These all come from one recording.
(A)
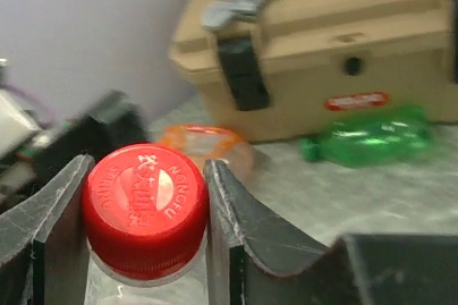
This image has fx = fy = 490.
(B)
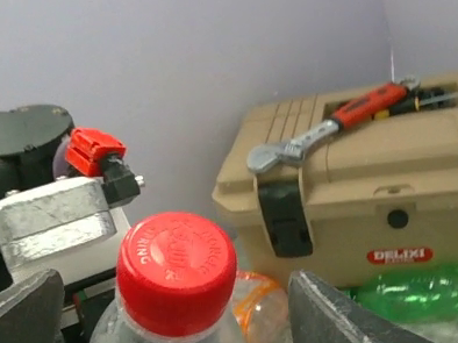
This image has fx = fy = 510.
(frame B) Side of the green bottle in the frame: right.
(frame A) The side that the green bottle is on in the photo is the right.
